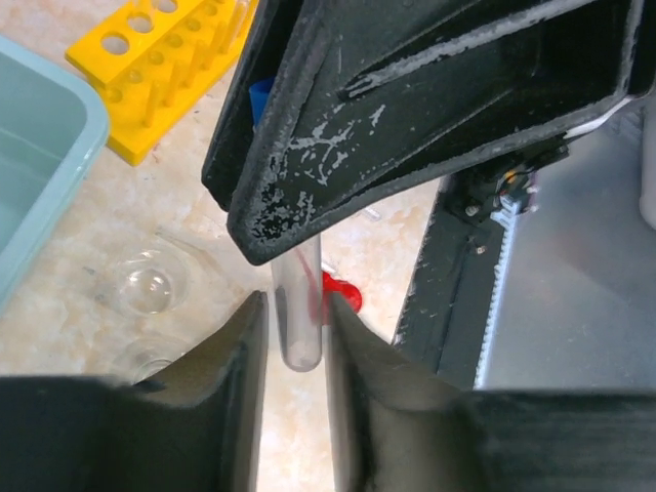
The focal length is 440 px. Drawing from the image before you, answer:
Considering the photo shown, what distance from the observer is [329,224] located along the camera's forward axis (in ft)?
0.309

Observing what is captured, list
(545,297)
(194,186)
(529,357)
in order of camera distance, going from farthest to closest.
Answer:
(545,297) > (529,357) > (194,186)

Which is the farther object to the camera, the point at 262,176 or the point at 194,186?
the point at 194,186

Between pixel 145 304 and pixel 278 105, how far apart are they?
359 millimetres

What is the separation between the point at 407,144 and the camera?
9.3 cm

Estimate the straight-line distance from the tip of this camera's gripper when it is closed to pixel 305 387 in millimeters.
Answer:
316

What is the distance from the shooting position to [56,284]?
0.360 metres

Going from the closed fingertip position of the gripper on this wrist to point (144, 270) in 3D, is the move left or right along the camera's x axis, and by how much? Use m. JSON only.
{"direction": "left", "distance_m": 0.159}

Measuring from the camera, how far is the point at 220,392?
69 mm

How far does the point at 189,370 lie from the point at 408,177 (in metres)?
0.058

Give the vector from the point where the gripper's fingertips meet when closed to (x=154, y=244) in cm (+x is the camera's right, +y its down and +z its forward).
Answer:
(-15.3, -2.1, 25.8)

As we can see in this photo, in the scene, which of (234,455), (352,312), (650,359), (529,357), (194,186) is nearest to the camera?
(234,455)

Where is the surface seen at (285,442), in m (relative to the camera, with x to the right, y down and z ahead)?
(-0.041, 0.187, 0.418)

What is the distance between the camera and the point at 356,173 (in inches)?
3.58

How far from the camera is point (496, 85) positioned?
0.094 m

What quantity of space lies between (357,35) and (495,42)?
3.1 cm

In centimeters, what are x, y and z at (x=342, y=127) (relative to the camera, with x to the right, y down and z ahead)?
(0.3, -2.2, 8.4)

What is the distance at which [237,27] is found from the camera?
0.450 meters

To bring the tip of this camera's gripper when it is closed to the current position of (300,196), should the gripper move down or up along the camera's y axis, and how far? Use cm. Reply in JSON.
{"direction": "up", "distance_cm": 2.9}

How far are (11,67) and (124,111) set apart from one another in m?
0.148

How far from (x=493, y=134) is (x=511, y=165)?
543 millimetres

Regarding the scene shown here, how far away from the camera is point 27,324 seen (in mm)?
343

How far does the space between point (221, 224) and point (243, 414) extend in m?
0.377

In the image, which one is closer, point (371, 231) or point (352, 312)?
point (352, 312)

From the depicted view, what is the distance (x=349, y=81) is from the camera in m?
0.079

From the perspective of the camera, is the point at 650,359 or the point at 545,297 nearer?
the point at 545,297

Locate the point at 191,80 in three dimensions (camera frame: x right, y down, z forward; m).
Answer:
(-0.139, -0.168, 0.438)
